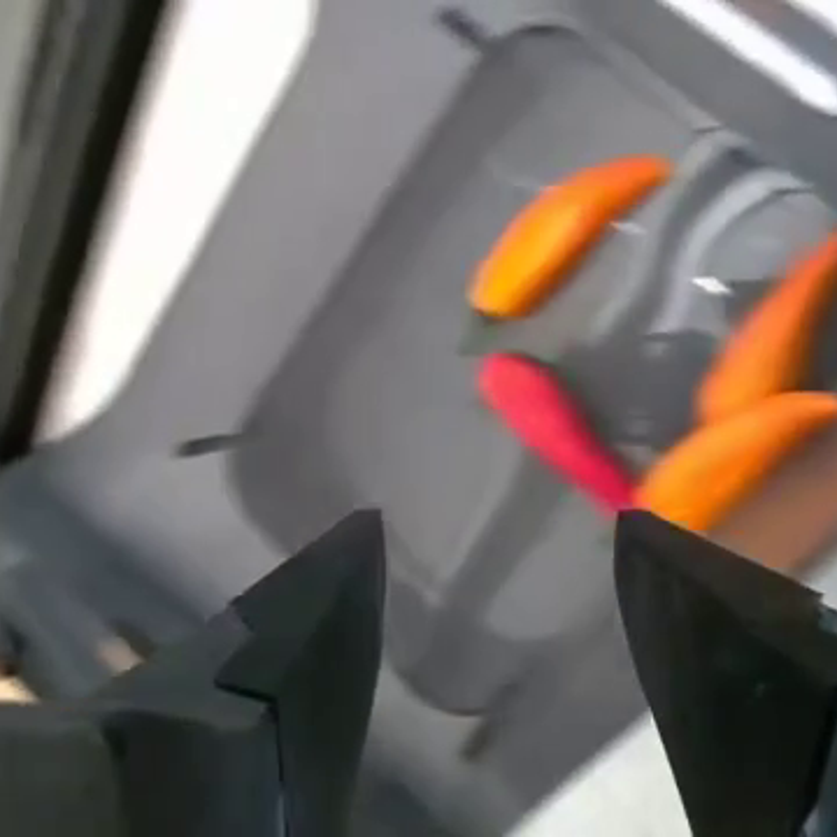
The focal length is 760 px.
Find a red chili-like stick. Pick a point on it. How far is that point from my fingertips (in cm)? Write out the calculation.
Where the fingertips would meet: at (504, 557), depth ~ 11.0 cm
Red chili-like stick: at (524, 394), depth ~ 20.0 cm
Forward = object depth - fingertip depth = 20.0 - 11.0 = 9.0 cm
Right of the fingertips ~ 1.4 cm
Down from the fingertips ~ -2.7 cm
Straight-line distance = sqrt(forward**2 + right**2 + down**2) = sqrt(9.0**2 + 1.4**2 + (-2.7)**2) = 9.5 cm
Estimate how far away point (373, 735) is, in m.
0.247
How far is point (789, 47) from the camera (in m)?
0.168
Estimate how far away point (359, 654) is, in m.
0.086
